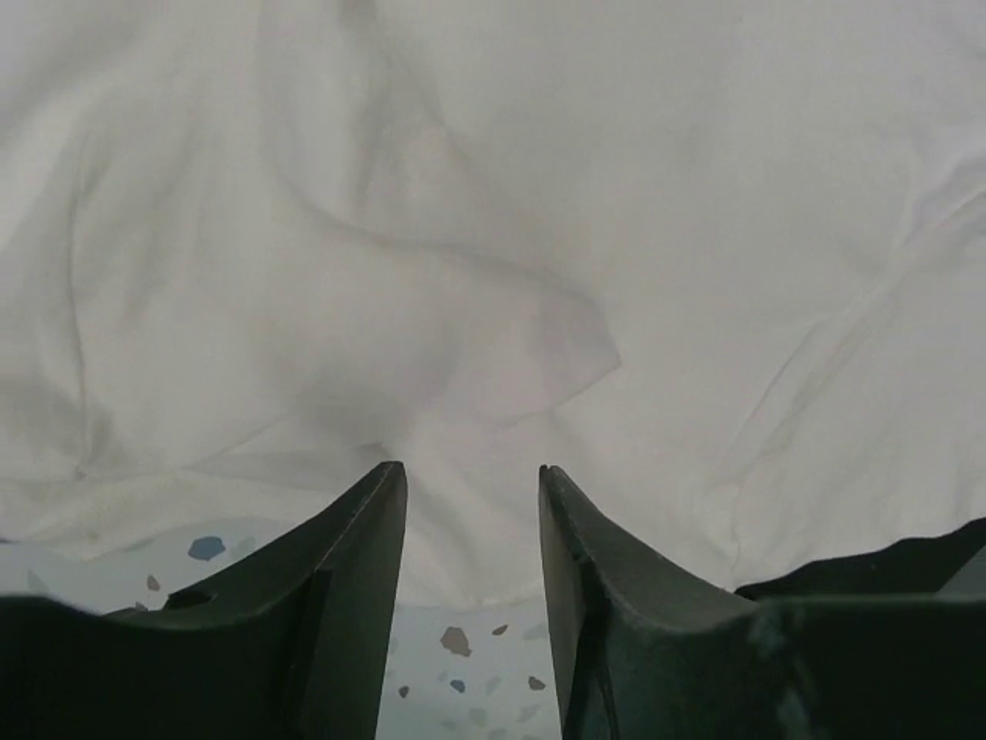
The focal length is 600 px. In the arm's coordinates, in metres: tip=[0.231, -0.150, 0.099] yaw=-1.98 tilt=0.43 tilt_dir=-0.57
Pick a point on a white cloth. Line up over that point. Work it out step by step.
White cloth: pixel (493, 278)
Spot straight below the gripper: (461, 342)
Gap right in the picture: about 0.013 m
Gap up in the picture: about 0.025 m
Picture right, in the arm's axes = (cos(yaw), sin(yaw)) = (cos(-1.98), sin(-1.98)) = (-0.398, -0.917)
Picture up, in the arm's axes = (-sin(yaw), cos(yaw)) = (0.917, -0.398)
Move = gap right * picture right + gap up * picture up = 0.013 * (-0.398, -0.917) + 0.025 * (0.917, -0.398) = (0.018, -0.022) m
Target = tip + move = (0.231, -0.150) + (0.018, -0.022) = (0.249, -0.172) m
Distance to move = sqrt(0.018^2 + (-0.022)^2) = 0.028 m
Lined up before moving (within 0.02 m)? 0.028 >= 0.02, so no
